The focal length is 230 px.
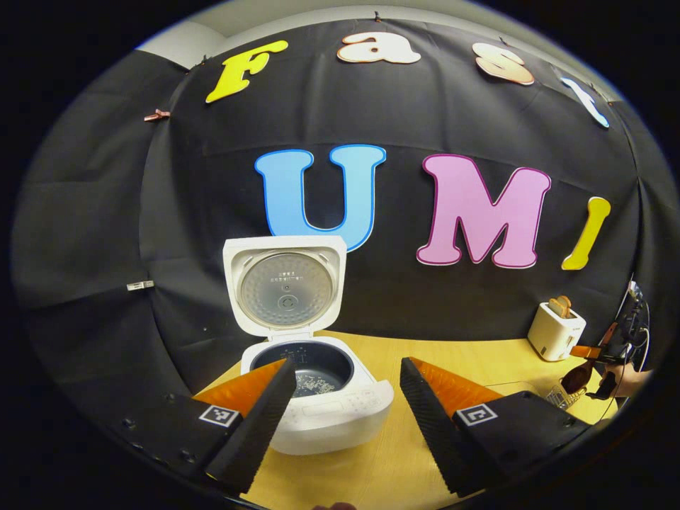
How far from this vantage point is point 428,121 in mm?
426

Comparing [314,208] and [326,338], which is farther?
[314,208]

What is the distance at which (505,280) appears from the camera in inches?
20.76

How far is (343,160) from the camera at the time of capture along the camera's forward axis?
504 millimetres

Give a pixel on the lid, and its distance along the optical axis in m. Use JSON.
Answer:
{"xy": [284, 287], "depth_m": 0.458}

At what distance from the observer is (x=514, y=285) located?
524 mm

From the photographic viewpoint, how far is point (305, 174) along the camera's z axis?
53.7 centimetres

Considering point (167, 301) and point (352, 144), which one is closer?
point (352, 144)

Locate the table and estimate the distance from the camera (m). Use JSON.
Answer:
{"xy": [461, 350], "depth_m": 0.609}

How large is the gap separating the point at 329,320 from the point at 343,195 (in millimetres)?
349

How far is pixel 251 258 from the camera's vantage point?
0.404 meters

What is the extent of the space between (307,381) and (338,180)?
0.562 m

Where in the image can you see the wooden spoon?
(576, 375)

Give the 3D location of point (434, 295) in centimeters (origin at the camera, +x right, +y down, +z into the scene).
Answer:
(26.9, 13.1, 59.9)

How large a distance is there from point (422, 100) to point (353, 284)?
0.598m

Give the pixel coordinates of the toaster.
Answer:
[557, 329]

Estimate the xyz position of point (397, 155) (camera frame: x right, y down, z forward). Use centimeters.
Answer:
(13.2, -26.7, 47.6)

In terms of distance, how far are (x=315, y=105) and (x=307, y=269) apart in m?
0.473

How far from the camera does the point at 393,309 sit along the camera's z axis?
2.115 feet

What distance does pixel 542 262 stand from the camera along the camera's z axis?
466mm

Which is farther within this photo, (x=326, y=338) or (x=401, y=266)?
(x=401, y=266)

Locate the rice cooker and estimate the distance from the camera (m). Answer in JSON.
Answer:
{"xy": [319, 397], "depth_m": 0.287}
